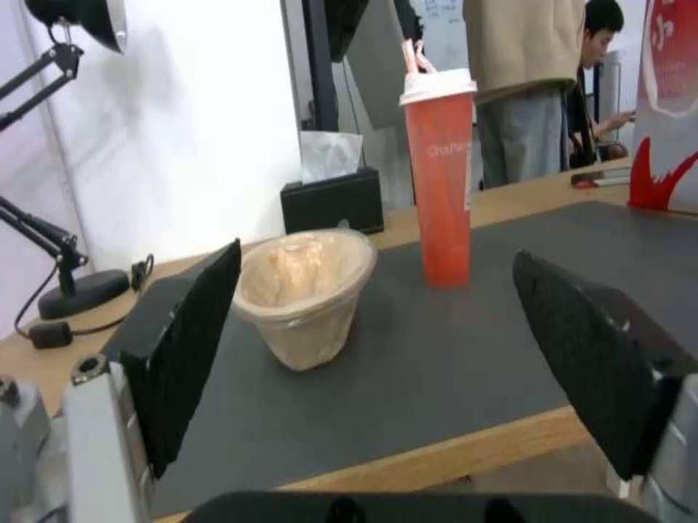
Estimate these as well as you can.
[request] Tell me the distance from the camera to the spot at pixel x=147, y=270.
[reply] 74.1 centimeters from the camera.
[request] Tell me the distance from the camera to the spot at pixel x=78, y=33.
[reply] 73.5 centimeters from the camera.
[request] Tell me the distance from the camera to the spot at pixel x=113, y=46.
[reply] 60.8 centimeters from the camera.
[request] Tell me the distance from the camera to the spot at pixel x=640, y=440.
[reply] 7.8 centimeters from the camera.
